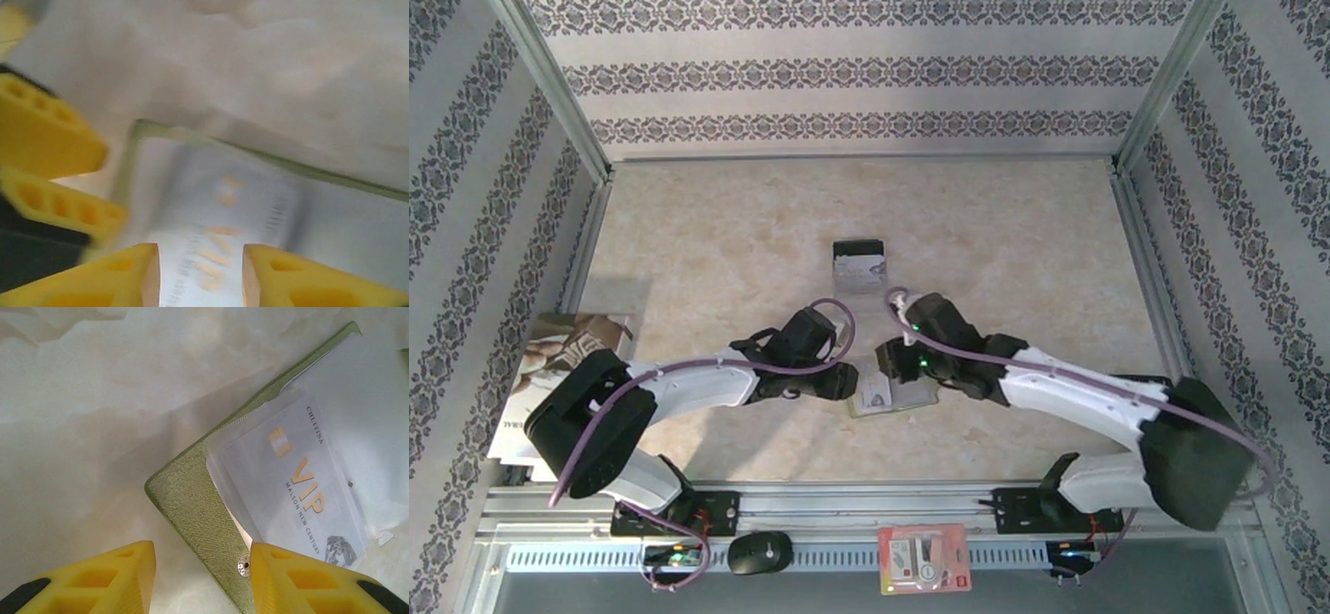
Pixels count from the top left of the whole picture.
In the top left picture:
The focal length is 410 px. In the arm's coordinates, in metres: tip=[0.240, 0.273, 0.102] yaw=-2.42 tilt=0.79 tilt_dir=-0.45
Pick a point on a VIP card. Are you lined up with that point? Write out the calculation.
VIP card: pixel (221, 220)
Where the gripper would land, going straight down: (279, 243)
Gap right in the picture ≈ -0.020 m
Gap up in the picture ≈ 0.010 m
Picture right, in the arm's axes = (cos(yaw), sin(yaw)) = (cos(-2.42), sin(-2.42)) = (-0.751, -0.661)
Picture up, in the arm's axes = (-sin(yaw), cos(yaw)) = (0.661, -0.751)
Move = gap right × picture right + gap up × picture up = -0.020 × (-0.751, -0.661) + 0.010 × (0.661, -0.751) = (0.022, 0.006) m
Target = tip + move = (0.240, 0.273) + (0.022, 0.006) = (0.262, 0.279) m
Distance to move = √(0.022² + 0.006²) = 0.023 m
Lined up (within 0.02 m)? 0.023 ≥ 0.02, so no
